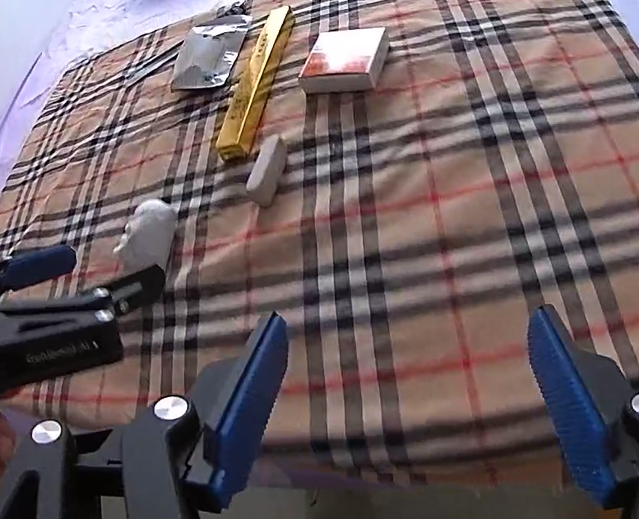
**What is the depth value of the point at <54, 100>, in millimeters? Roughly is fine. Number only.**
448

**How far is the point at <159, 238> from the point at <54, 100>, in millimeters? Roughly is fine. Number only.**
330

**how far away is the point at <159, 238> from the camera in this shot
(Unit: millimeters) Roughly is fine. Number only.**
261

**Please report the distance between the lens and the point at <194, 276>. (Unit: millimeters) Roughly is fine. Number only.**
253

**distance from camera to the point at <537, 243>, in millimeters? Roughly is fine. Number only.**
195

